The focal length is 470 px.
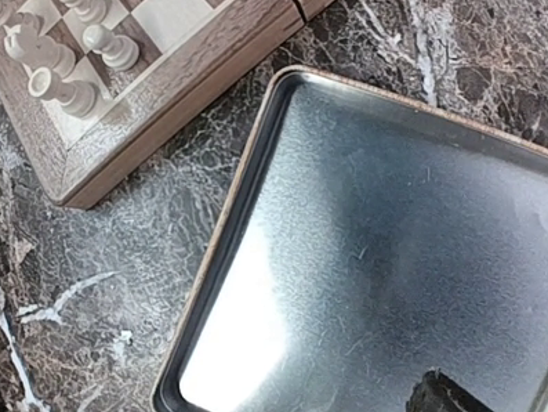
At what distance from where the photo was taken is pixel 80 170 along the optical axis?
200mm

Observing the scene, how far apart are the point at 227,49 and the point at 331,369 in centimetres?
14.2

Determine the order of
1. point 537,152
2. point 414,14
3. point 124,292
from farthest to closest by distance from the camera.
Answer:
1. point 124,292
2. point 414,14
3. point 537,152

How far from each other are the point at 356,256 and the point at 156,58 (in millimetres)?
121

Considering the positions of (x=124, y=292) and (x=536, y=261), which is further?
(x=124, y=292)

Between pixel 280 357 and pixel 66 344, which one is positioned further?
pixel 66 344

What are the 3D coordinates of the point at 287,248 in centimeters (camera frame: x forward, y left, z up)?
(20.3, -0.6, -1.8)

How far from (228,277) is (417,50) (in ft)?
0.427

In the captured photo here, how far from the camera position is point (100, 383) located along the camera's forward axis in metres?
0.218

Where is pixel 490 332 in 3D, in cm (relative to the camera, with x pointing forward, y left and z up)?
(18.2, -9.2, -5.3)

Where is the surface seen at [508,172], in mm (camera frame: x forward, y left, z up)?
(184, -100, 12)

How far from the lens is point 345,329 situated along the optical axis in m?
0.195

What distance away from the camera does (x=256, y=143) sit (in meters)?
0.198

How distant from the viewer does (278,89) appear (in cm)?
19.6

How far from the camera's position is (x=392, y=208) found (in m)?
0.194

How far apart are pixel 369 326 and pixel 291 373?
39 millimetres

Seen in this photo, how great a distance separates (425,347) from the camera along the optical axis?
18.8cm

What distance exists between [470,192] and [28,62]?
0.654 ft

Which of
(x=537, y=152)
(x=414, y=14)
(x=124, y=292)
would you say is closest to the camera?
(x=537, y=152)

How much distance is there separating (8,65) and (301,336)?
0.202 m

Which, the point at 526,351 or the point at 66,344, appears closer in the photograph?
the point at 526,351

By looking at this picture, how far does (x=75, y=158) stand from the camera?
0.660 ft

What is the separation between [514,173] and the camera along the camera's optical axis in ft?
0.601
